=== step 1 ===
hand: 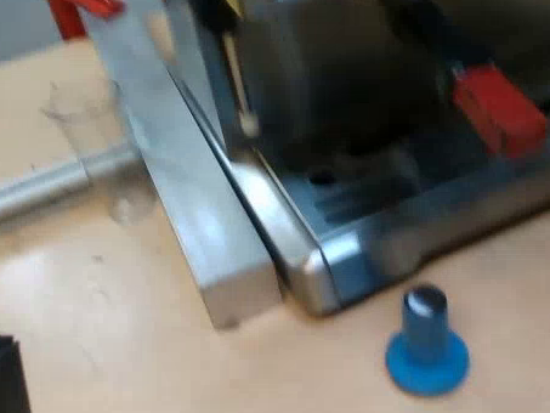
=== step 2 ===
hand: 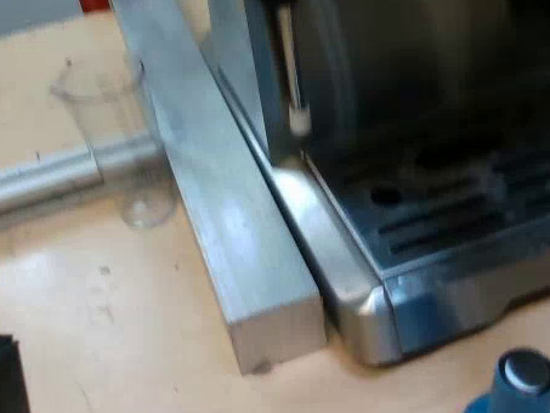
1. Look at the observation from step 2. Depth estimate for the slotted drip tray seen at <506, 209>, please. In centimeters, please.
Roughly 39.9 centimetres.
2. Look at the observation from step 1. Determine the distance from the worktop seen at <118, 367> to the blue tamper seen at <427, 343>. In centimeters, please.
Roughly 21.2 centimetres.
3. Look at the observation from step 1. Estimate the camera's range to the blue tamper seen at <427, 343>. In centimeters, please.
Roughly 42.2 centimetres.
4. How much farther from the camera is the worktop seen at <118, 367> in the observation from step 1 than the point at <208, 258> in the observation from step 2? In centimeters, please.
9.3 centimetres.
